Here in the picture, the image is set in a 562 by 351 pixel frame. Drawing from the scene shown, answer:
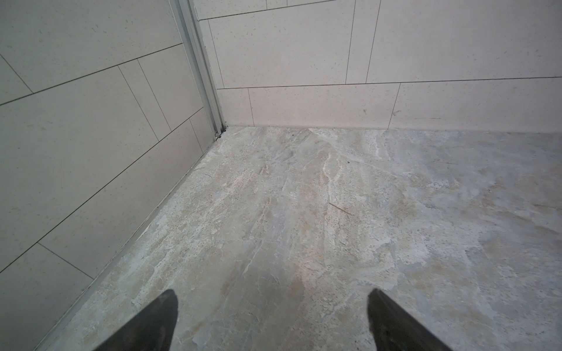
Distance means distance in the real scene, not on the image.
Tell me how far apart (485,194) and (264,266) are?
0.30 meters

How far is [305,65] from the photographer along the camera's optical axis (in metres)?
0.39

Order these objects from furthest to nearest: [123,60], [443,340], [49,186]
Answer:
1. [123,60]
2. [49,186]
3. [443,340]

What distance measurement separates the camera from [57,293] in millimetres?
247

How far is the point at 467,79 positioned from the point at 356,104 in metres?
0.17

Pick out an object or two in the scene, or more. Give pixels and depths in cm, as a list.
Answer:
- back corner post [209,91]: 45.8 cm

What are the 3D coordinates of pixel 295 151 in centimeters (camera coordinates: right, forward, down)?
(4.5, 37.1, -6.1)

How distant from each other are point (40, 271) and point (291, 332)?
0.984 feet

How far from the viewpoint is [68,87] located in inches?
9.62

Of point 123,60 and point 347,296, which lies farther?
point 123,60

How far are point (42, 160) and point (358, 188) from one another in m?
0.40

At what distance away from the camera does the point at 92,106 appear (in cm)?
27.0

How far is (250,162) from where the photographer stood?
363mm

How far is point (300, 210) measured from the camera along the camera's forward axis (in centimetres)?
27.0

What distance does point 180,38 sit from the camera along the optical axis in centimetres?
39.2

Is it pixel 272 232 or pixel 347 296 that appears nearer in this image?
pixel 347 296

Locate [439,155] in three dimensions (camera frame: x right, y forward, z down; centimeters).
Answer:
(27.3, 31.6, -4.8)

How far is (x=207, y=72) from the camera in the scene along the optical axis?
1.444 ft
